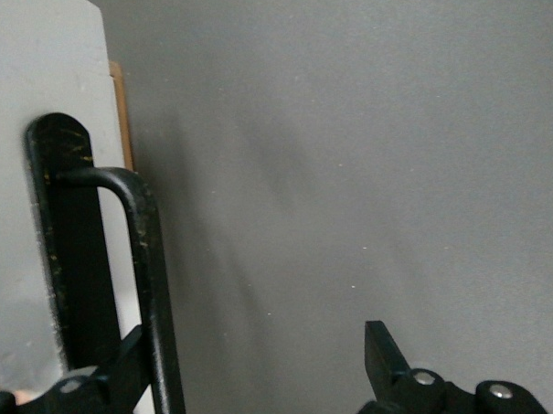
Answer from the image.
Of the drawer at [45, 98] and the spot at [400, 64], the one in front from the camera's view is the drawer at [45, 98].
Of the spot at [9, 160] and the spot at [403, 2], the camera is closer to the spot at [9, 160].
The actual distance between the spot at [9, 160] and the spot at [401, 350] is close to 27.6 centimetres.
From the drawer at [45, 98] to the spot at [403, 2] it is 22.6 centimetres.
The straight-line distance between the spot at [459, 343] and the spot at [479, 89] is 18.6 centimetres.
